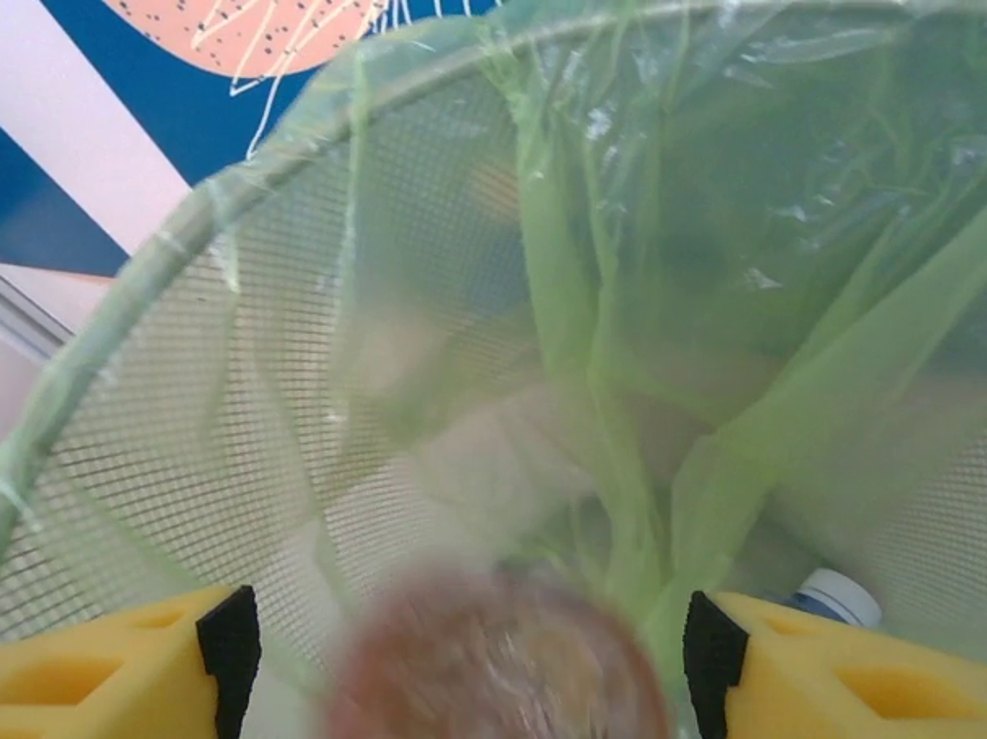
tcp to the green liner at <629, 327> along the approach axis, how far about 0.156m
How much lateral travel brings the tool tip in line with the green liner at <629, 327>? 0.059m to the right
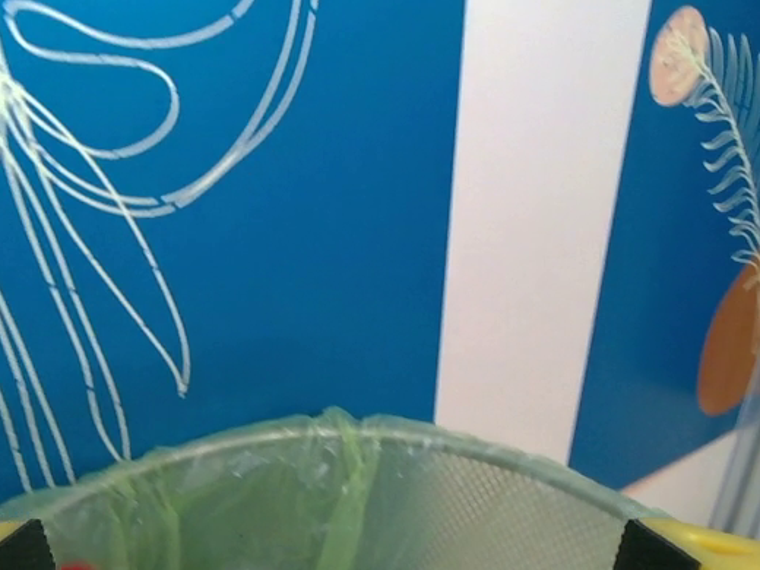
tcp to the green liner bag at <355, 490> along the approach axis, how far about 0.127m
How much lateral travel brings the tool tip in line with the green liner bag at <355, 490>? 0.013m to the right
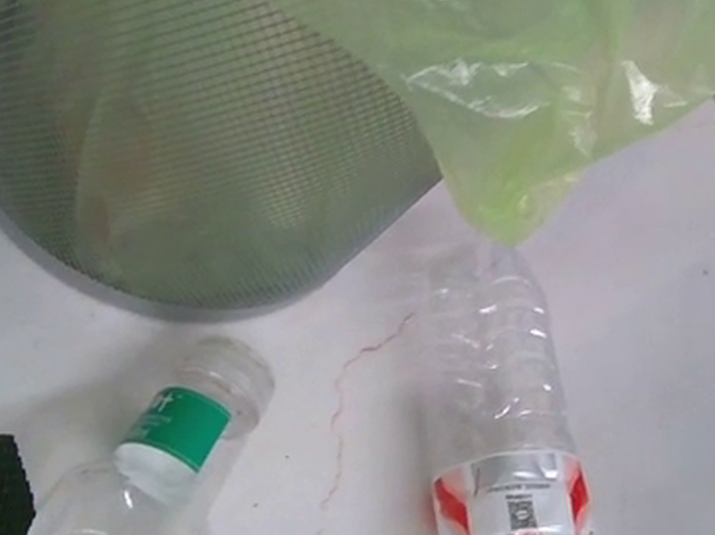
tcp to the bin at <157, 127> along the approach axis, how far about 0.155m
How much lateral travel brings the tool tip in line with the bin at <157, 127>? 0.076m to the left
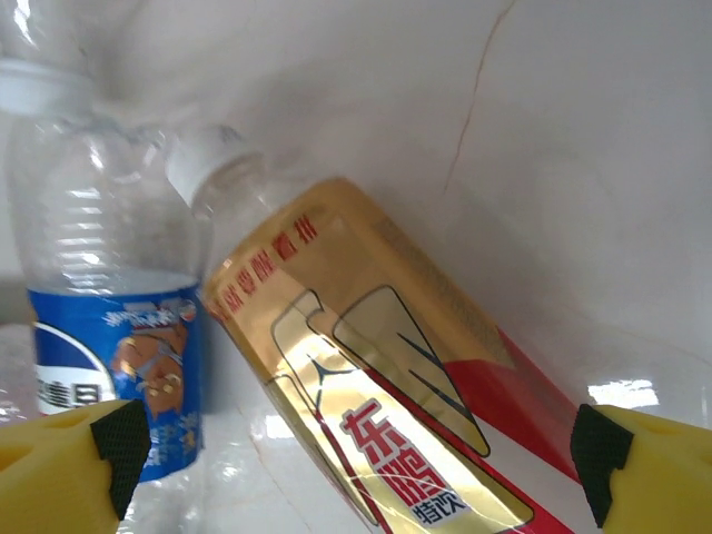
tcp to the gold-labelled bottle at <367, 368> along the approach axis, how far about 0.022m
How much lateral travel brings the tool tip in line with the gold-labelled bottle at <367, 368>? 0.002m to the right
